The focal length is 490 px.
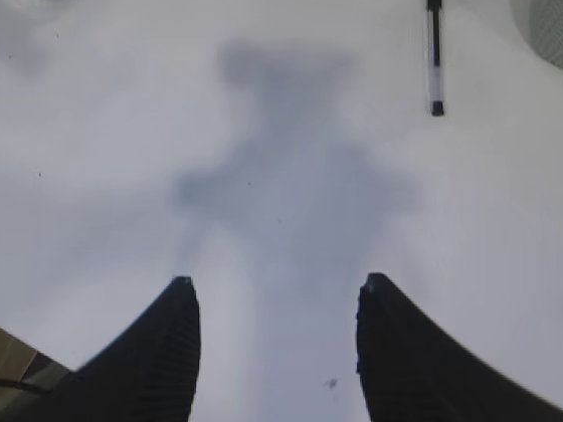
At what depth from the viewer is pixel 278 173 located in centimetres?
35.8

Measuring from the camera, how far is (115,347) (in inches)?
3.41

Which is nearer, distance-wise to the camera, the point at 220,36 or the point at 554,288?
the point at 554,288

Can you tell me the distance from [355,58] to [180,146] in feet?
0.49

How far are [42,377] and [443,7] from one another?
400 millimetres

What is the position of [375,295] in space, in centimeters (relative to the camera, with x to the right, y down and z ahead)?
(2.0, 1.8, 10.4)

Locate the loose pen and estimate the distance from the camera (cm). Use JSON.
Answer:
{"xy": [436, 34], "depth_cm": 36.6}

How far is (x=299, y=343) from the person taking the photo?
0.33m

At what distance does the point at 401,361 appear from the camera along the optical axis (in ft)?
0.28

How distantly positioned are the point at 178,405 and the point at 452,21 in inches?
14.05

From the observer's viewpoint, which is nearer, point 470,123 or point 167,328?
point 167,328

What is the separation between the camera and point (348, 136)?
1.176 feet

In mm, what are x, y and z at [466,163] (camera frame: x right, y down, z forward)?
(130, -34, 346)

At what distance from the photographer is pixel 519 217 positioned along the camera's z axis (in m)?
0.34

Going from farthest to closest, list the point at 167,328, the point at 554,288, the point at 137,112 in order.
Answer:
the point at 137,112 > the point at 554,288 > the point at 167,328

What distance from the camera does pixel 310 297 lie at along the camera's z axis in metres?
0.34

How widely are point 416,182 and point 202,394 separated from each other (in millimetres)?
204

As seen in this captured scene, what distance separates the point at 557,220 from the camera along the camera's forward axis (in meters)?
0.33
